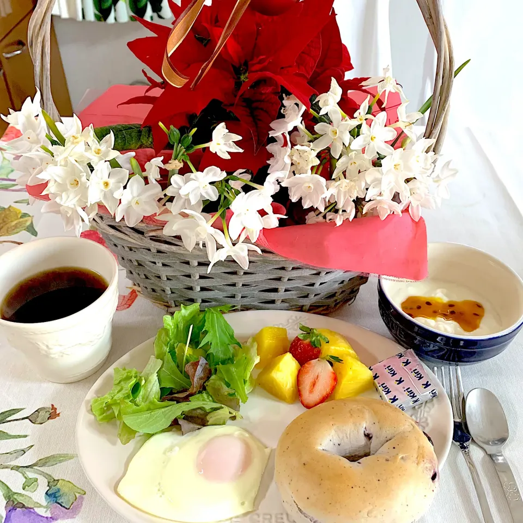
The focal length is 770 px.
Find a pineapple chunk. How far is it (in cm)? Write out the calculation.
Position in the image: (281, 378)
Edges: (280, 355), (282, 401)
Size in the image = √((282 − 280)² + (401 − 355)²) = 46 px
Physical size ≈ 3.0 cm
Depth = focal length × physical size ÷ size in the image = 770 × 3.0 ÷ 46 = 50.2 cm
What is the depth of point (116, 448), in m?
0.475
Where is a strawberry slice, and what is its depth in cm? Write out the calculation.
Position in the image: (316, 382)
Edges: (306, 408), (323, 359)
Size in the image = √((323 − 306)² + (408 − 359)²) = 52 px
Physical size ≈ 3.3 cm
Depth = focal length × physical size ÷ size in the image = 770 × 3.3 ÷ 52 = 48.9 cm
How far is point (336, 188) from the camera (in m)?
0.460
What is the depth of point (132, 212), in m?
0.444
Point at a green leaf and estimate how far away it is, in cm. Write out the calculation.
Position in the image: (165, 415)
Edges: (127, 424), (236, 412)
Size in the image = √((236 − 127)² + (424 − 412)²) = 110 px
Physical size ≈ 6.8 cm
Depth = focal length × physical size ÷ size in the image = 770 × 6.8 ÷ 110 = 47.6 cm
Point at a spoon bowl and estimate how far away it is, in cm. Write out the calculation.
Position in the image: (486, 420)
Edges: (476, 388), (496, 451)
Size in the image = √((496 − 476)² + (451 − 388)²) = 66 px
Physical size ≈ 4.3 cm
Depth = focal length × physical size ÷ size in the image = 770 × 4.3 ÷ 66 = 50.2 cm
